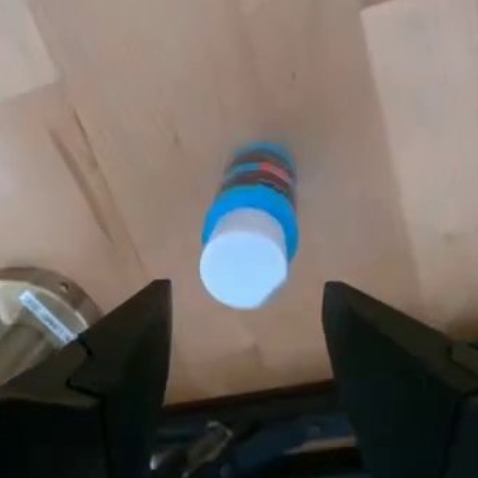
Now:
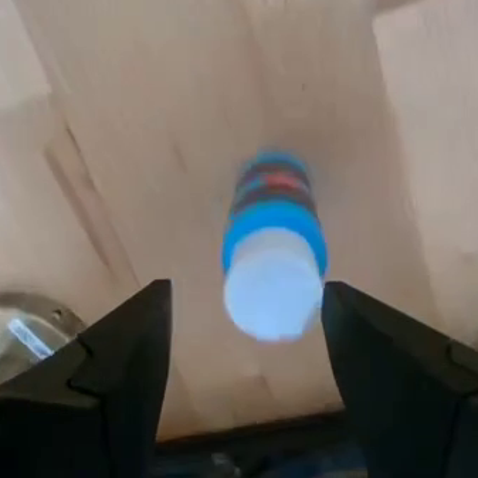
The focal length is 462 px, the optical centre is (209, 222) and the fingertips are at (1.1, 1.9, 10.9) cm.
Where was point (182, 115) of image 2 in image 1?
[178, 101]
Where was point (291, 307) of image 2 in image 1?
[260, 280]
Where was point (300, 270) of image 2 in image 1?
[269, 246]
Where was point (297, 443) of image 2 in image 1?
[286, 409]
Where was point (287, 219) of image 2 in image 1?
[261, 201]
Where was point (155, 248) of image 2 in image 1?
[154, 225]
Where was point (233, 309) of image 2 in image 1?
[205, 278]
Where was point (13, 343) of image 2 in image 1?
[23, 313]
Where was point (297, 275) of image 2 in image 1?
[266, 251]
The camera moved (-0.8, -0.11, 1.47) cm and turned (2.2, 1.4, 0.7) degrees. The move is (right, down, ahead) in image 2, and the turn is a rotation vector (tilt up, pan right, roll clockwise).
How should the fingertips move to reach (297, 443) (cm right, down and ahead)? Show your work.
Same point in image 1: (286, 409)
Lens distortion: small
Without the rotation = (286, 409) rotated by (-2.2, -1.4, -0.7) degrees = (278, 428)
Shift in x = 278 - 297 = -19 px
Pixels from centre = 278 - 209 = 69 px
Depth = (focal length * move right - pixels from centre * move ahead) / shift = (462 * (-0.8) - 69 * 1.47) / (-19) = (-369.6 - 101.43) / (-19) = -471.03 / (-19) = 24.8 cm
Right of the camera = (x - centre x) * depth / focal length = (297 - 209) * 24.8 / 462 = 4.7 cm
Down from the camera = (y - centre y) * depth / focal length = (443 - 222) * 24.8 / 462 = 11.9 cm
Offset = (right, down, depth) - fingertips = (4.7, 11.9, 24.8) - (1.1, 1.9, 10.9) = (3.6, 10.0, 13.9) cm
Between the fingers? no
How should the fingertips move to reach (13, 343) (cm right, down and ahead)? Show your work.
Same point in image 1: (23, 313)
Lens distortion: small
Without the rotation = (23, 313) rotated by (-2.2, -1.4, -0.7) degrees = (9, 335)
Shift in y = 335 - 343 = -8 px, too small to triangulate
Depth: about 25.0 cm
Right of the camera = (x - centre x) * depth / focal length = (13 - 209) * 25.0 / 462 = -10.6 cm
Down from the camera = (y - centre y) * depth / focal length = (343 - 222) * 25.0 / 462 = 6.5 cm
Offset = (right, down, depth) - fingertips = (-10.6, 6.5, 25.0) - (1.1, 1.9, 10.9) = (-11.7, 4.6, 14.1) cm
Between the fingers? no
